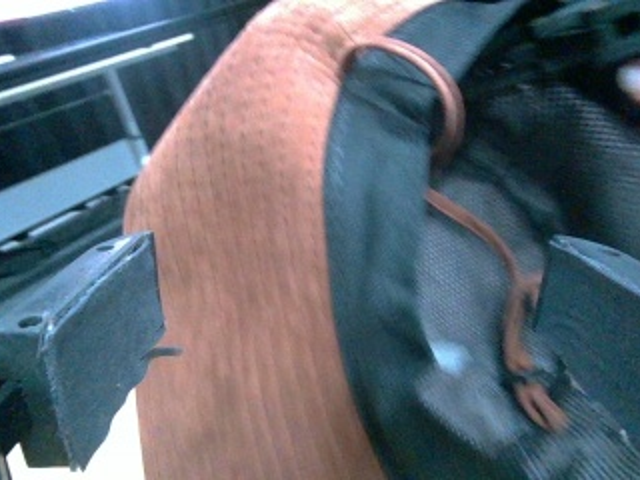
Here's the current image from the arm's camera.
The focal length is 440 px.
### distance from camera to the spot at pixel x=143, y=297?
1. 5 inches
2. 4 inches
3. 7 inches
2

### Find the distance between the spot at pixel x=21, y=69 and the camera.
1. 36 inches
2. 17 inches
1

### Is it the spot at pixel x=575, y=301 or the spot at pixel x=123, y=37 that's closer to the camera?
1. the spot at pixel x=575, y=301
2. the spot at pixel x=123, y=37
1

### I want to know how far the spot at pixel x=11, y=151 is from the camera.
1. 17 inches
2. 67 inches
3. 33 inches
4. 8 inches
2

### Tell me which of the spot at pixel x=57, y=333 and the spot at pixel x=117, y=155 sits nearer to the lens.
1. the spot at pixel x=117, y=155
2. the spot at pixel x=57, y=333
2

